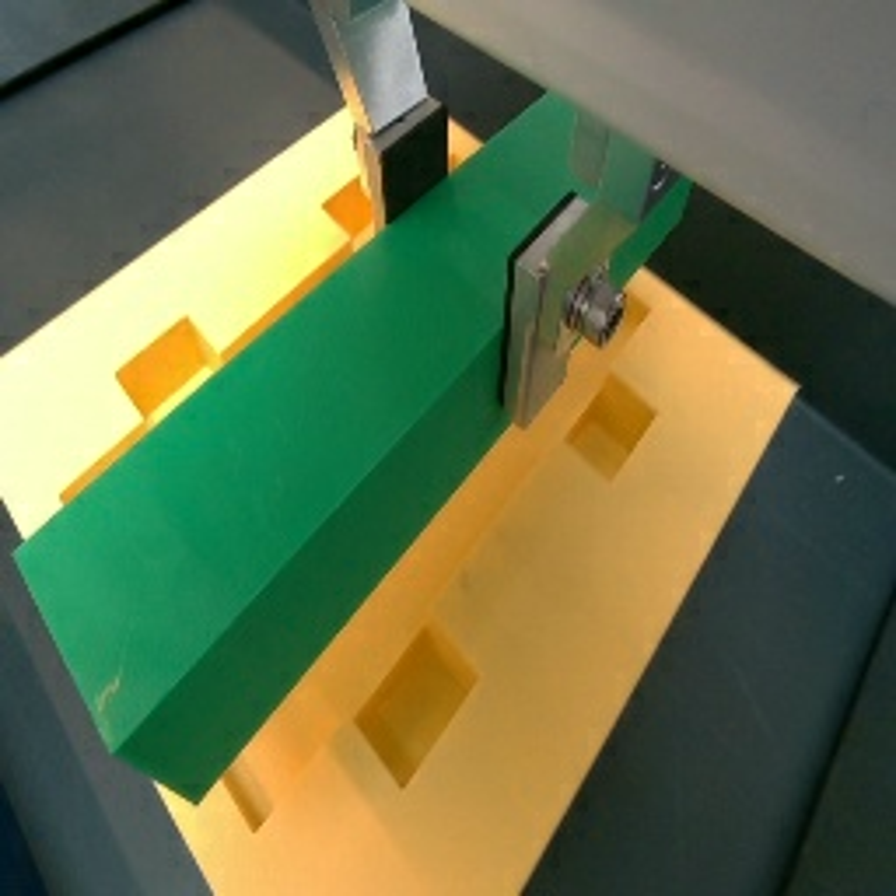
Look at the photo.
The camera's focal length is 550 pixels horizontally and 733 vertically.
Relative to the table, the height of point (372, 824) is 0.053 meters.
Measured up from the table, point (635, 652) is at 0.054 meters.
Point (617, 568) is 0.054 meters above the table.
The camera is 0.218 meters above the table.
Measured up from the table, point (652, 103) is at 0.183 meters.
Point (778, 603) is 0.000 meters above the table.
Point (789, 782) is 0.000 meters above the table.
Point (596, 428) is 0.029 meters above the table.
